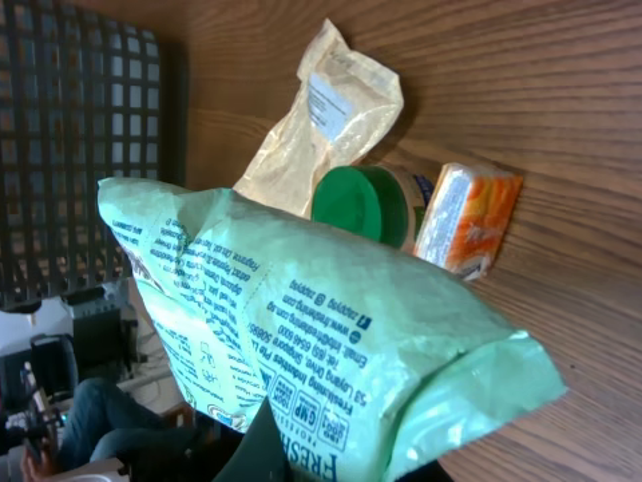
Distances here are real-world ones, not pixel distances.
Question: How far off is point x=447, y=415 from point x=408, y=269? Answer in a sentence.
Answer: From point x=408, y=269 to point x=447, y=415 it is 25 millimetres.

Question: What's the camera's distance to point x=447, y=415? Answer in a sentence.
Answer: From the viewpoint of this photo, point x=447, y=415 is 60 millimetres away.

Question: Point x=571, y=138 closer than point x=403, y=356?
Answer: no

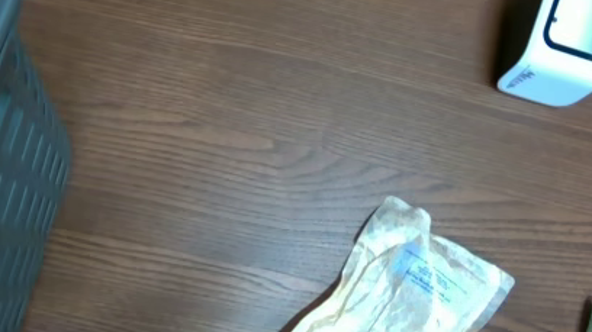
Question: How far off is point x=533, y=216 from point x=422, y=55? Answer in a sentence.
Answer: From point x=422, y=55 to point x=533, y=216 it is 203 millimetres.

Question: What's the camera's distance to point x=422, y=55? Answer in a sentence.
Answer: From the viewpoint of this photo, point x=422, y=55 is 509 millimetres away.

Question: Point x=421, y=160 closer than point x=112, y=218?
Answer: no

